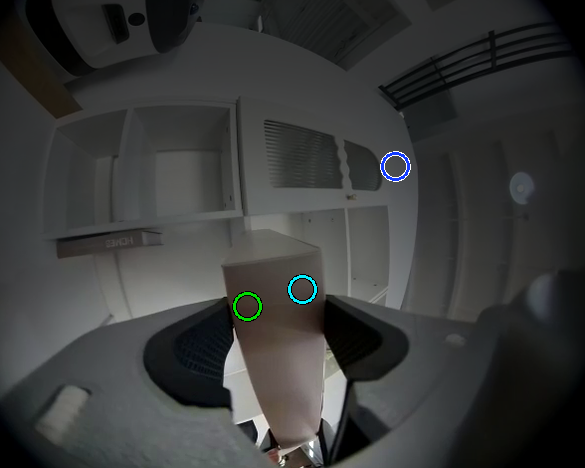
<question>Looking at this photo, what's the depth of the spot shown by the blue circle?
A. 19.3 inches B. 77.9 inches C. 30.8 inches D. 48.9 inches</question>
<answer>D. 48.9 inches</answer>
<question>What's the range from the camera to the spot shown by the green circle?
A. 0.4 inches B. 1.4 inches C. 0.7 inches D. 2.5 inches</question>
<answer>D. 2.5 inches</answer>
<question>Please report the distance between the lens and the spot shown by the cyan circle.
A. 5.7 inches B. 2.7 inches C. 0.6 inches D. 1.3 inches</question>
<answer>B. 2.7 inches</answer>
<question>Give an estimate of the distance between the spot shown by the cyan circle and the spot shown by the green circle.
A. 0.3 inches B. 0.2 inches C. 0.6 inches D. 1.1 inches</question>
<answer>D. 1.1 inches</answer>
